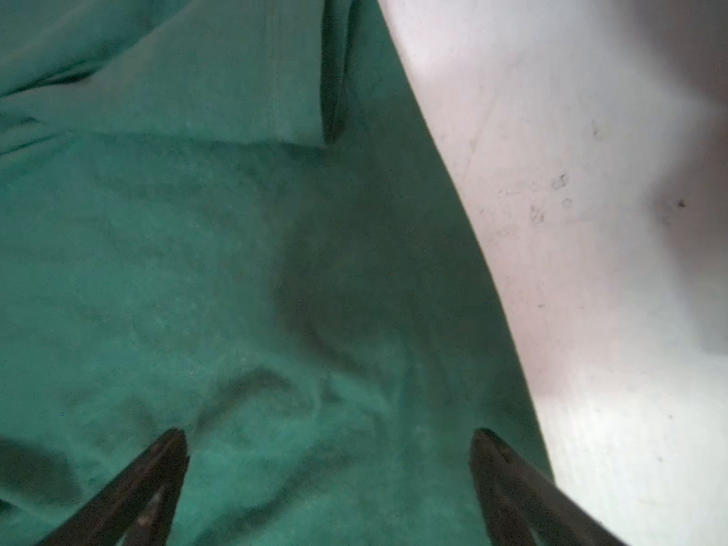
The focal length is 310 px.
### dist the surface at 568,522 to the surface at 624,471? Report lengths in cm.
The surface at 568,522 and the surface at 624,471 are 9.8 cm apart.

### is the camera less than 31 cm away from the surface at 523,256
Answer yes or no.
yes

### Find the depth of the surface at 624,471. Report lengths in cm.
The surface at 624,471 lies at roughly 13.6 cm from the camera.

### what is distance between the surface at 523,256 and the surface at 240,471
Report lengths in cm.
The distance of the surface at 523,256 from the surface at 240,471 is about 15.4 cm.

### Range to the surface at 51,22? Report lengths in cm.
The surface at 51,22 sits 13.7 cm from the camera.

### Please report how much more distance separates the camera from the surface at 104,187 than from the surface at 568,522. Report lengths in cm.
Taking the surface at 568,522 as the reference, the surface at 104,187 is farther away by 7.6 cm.

### Please tell me the depth of the surface at 240,471 as seen from the camera. Report lengths in cm.
Looking through the camera, the surface at 240,471 is about 13.8 cm away.

### Find the distance between the surface at 268,417 and the camera. Report lengths in cm.
The range from the camera to the surface at 268,417 is 13.3 cm.

